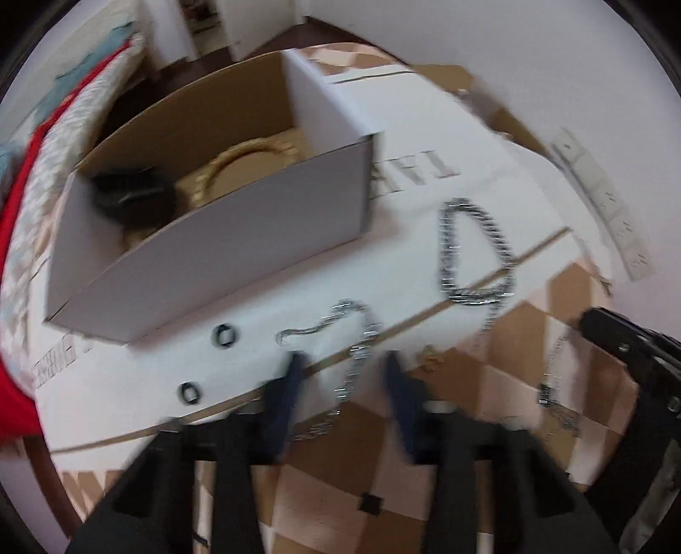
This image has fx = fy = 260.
At what distance from the camera does the point at (x=128, y=246) appear? Measure in inches.
6.0 inches
At what distance from the camera does the point at (x=179, y=414) appear? Measure in inches.
4.7 inches
At what distance from the camera does the point at (x=431, y=289) appear? Measure in inches.
5.5 inches
At what distance from the camera does the point at (x=517, y=327) appear? Measure in inches.
5.2 inches
